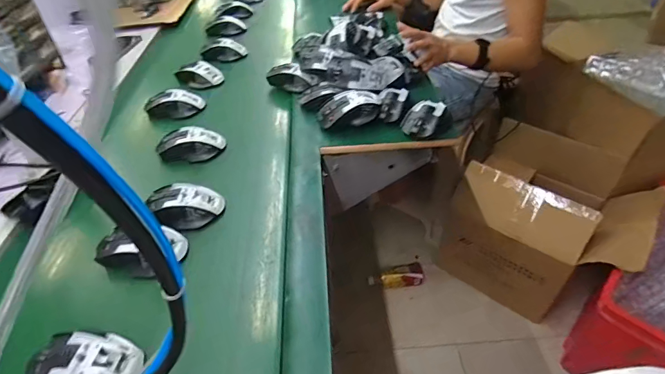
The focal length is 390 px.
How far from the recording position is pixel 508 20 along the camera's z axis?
0.967 m

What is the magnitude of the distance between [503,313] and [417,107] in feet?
2.803

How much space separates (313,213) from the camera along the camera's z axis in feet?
1.830

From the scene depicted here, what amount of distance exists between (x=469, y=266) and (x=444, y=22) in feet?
2.446

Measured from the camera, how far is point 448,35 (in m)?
1.128

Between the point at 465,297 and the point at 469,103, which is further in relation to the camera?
the point at 465,297

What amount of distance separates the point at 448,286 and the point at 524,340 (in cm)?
26.6

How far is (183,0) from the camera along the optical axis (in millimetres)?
1258

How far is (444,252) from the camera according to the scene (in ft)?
4.147

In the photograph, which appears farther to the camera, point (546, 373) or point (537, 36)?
point (546, 373)

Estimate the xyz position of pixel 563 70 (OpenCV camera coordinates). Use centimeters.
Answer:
(69.1, -34.9, 116.6)

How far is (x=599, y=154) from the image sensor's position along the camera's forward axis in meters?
1.168

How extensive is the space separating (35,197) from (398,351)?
1.002 meters

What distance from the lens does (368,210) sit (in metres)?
1.551

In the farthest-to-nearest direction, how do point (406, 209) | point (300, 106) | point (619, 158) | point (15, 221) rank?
point (406, 209)
point (619, 158)
point (300, 106)
point (15, 221)

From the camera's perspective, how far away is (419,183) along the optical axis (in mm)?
1413

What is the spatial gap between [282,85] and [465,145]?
0.647 metres

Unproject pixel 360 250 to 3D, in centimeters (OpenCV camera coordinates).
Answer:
(9.6, 21.5, 132.3)

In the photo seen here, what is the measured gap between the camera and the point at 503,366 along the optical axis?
3.843ft

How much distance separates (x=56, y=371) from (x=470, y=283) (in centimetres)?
115.9

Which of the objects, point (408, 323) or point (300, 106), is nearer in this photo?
point (300, 106)

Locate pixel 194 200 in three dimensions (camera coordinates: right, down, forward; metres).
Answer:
(-0.200, 0.020, 0.563)

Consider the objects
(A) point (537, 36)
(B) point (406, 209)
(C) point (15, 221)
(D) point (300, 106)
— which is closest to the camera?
(C) point (15, 221)
